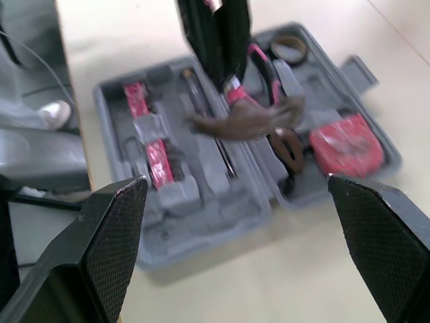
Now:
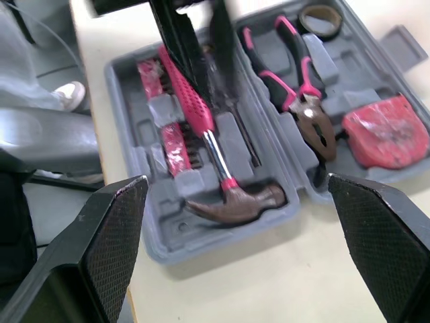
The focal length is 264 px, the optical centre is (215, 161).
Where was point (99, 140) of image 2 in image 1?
[87, 157]
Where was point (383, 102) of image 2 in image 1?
[343, 121]
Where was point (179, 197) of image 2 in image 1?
[161, 208]
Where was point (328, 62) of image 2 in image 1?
[295, 86]
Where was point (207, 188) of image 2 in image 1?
[189, 199]
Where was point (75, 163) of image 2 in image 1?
[62, 180]
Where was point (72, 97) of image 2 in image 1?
[57, 116]
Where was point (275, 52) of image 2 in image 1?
[249, 76]
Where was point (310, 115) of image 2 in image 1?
[280, 132]
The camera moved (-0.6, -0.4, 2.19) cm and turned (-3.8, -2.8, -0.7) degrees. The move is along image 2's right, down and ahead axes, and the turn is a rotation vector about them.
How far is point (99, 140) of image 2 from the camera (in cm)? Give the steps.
In image 1: (87, 157)
Lens distortion: small
Corrected for the turn = (87, 157) rotated by (3.8, 2.8, 0.7) degrees = (102, 138)
Parallax in x = 102 − 99 = 3 px, too small to triangulate
Depth by eye ≈ 25.1 cm
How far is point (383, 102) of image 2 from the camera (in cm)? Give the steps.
In image 1: (343, 121)
Lens distortion: small
Corrected for the turn = (343, 121) rotated by (3.8, 2.8, 0.7) degrees = (362, 103)
Parallax in x = 362 − 383 = -21 px
Pixels from centre = 362 − 215 = 147 px
Depth = (focal length × move right − pixels from centre × move ahead) / parallax = (264 × (-0.6) − 147 × 2.19) / (-21) = (-158.4 − 321.93) / (-21) = -480.33 / (-21) = 22.9 cm
